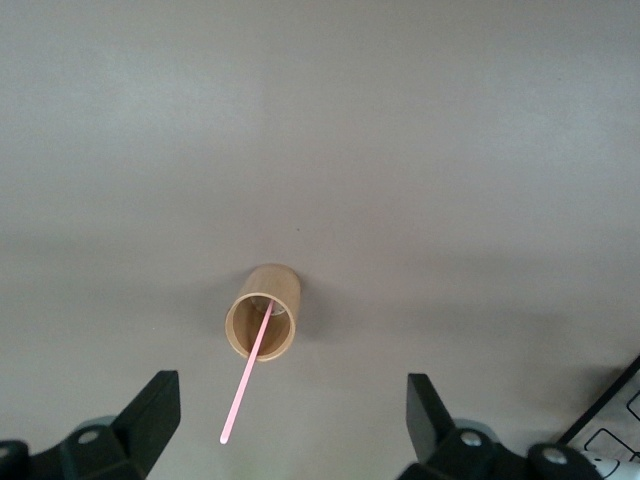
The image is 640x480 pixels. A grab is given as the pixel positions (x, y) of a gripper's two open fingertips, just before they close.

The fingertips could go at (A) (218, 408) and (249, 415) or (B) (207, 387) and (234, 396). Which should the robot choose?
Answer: A

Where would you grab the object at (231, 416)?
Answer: [[220, 408], [247, 415]]

